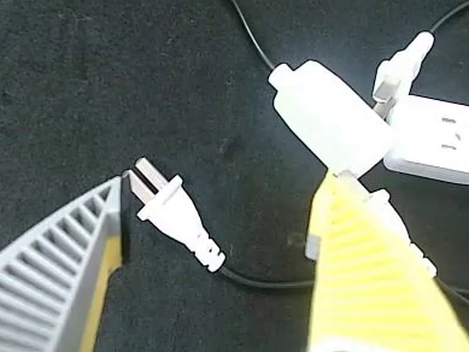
The depth of the outlet sockets near (x=452, y=140) is 0.23 metres.
Based on the photo, the length of the bulkier white plug near (x=327, y=116) is estimated at 0.06 metres.
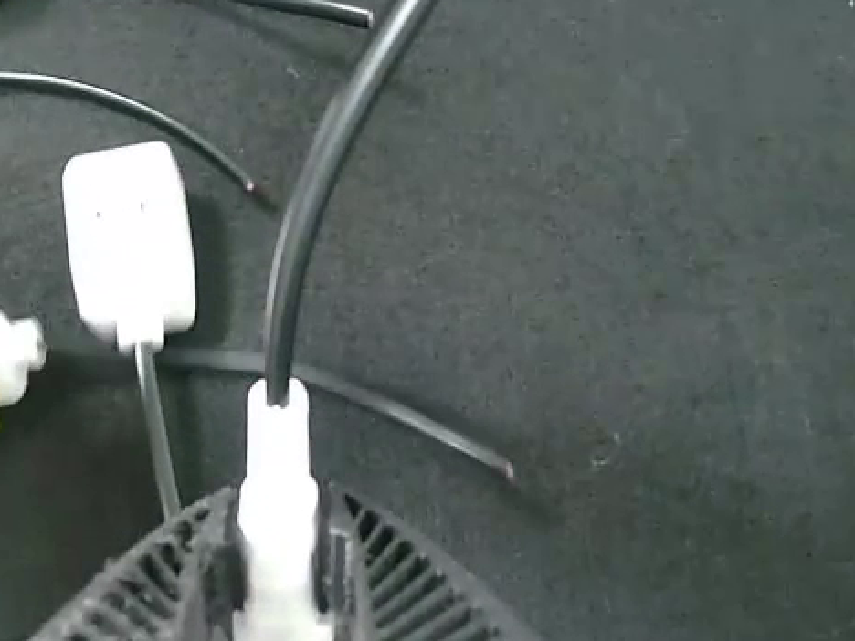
The depth of the socket near (x=130, y=236) is 0.22 metres.
